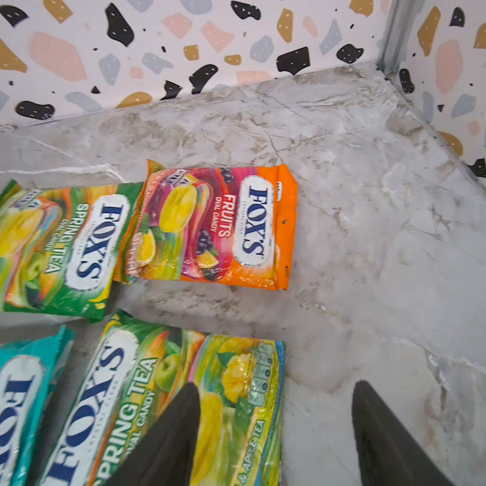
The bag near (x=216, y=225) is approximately 14.7 centimetres in width.
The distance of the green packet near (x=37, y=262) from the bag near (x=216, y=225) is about 15.6 centimetres.
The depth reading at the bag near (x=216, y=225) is 25.5 centimetres.
